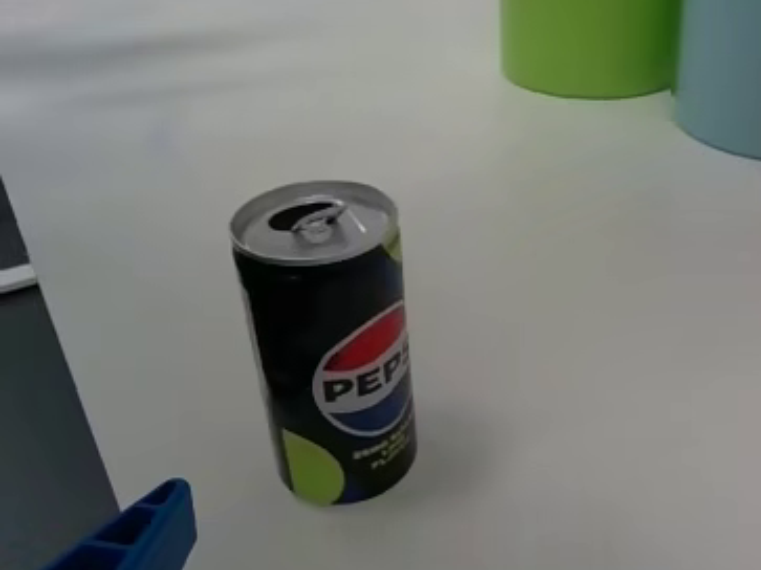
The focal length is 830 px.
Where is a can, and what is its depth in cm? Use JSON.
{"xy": [323, 286], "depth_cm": 24.2}
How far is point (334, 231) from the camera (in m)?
0.26
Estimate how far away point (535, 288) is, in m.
0.41
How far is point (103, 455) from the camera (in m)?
0.31
